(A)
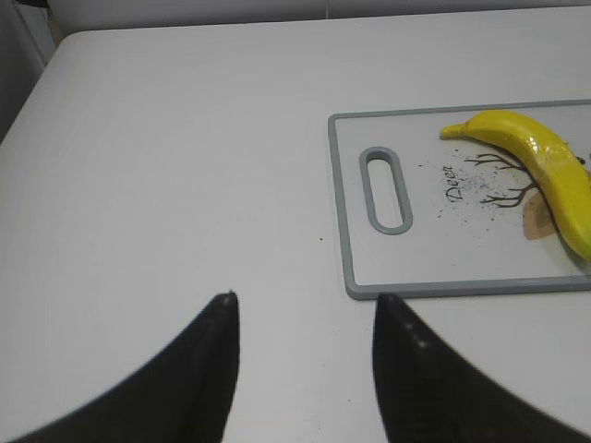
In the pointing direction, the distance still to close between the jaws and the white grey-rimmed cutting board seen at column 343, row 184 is 12.7 inches.
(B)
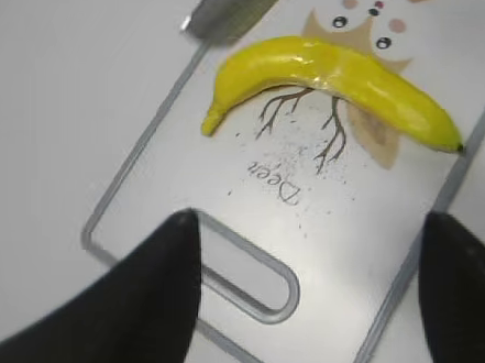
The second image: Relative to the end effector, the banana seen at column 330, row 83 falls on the right.
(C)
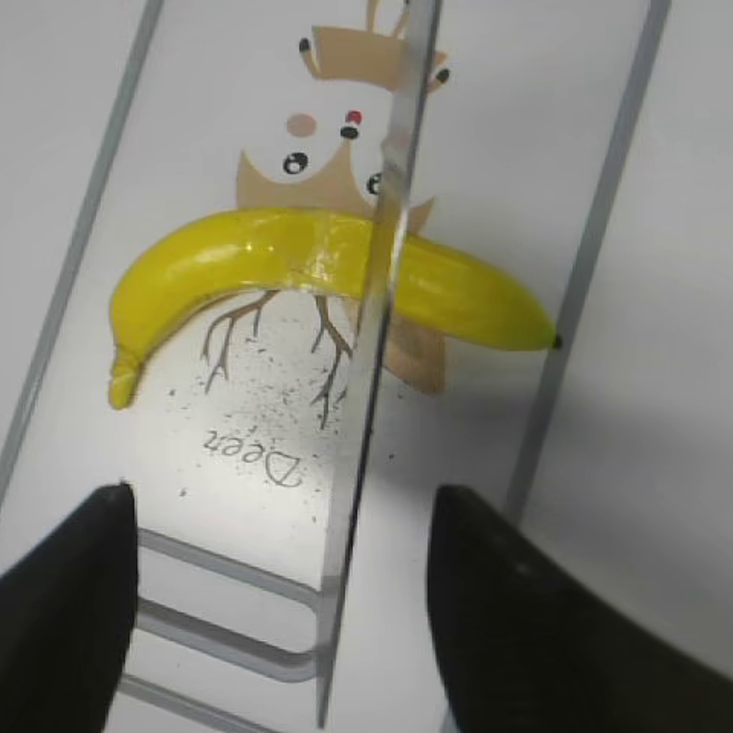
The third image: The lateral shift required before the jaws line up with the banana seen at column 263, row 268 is 0.2 inches left.
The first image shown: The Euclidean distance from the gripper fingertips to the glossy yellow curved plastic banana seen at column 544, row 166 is 14.6 inches.
